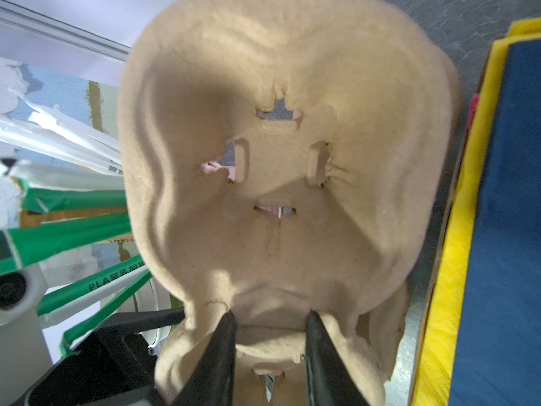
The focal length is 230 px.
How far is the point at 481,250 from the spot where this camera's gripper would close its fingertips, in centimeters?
10.2

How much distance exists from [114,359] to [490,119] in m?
0.264

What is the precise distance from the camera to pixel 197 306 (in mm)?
95

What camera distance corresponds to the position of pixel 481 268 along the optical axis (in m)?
0.106

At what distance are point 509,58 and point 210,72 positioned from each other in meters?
0.111

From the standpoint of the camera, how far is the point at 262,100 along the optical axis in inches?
3.07

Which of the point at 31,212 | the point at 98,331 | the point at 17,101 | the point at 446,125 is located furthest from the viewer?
the point at 17,101

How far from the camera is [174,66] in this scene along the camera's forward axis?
65 mm

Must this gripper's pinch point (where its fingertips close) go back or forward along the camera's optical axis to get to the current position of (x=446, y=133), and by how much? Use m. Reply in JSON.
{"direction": "back", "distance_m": 0.032}

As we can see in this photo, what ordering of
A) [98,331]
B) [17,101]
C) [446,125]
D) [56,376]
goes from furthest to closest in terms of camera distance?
1. [17,101]
2. [98,331]
3. [56,376]
4. [446,125]

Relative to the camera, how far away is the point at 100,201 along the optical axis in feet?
0.378

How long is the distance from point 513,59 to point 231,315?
0.462ft

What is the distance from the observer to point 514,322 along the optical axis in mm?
101

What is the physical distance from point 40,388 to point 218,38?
0.190 metres

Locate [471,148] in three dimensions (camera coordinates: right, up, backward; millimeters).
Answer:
(90, 23, -103)

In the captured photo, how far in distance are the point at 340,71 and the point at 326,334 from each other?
8.1 cm

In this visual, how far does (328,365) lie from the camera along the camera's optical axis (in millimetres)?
67

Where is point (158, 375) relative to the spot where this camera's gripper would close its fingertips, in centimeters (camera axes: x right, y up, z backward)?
(-4.8, -2.4, -0.7)

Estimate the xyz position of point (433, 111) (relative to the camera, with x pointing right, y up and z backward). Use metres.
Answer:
(0.045, 0.024, -0.062)

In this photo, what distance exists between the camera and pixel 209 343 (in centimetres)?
7.5

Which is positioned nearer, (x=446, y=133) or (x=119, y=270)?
(x=446, y=133)

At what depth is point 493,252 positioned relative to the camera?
0.338ft

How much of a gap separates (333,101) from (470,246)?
94 mm

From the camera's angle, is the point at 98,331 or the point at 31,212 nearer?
the point at 31,212

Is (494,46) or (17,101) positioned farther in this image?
(17,101)

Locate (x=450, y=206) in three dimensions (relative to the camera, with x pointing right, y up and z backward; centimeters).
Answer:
(8.8, -0.2, -11.2)

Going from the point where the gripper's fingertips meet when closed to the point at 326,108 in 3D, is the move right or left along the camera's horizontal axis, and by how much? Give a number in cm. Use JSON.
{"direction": "right", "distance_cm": 2.3}
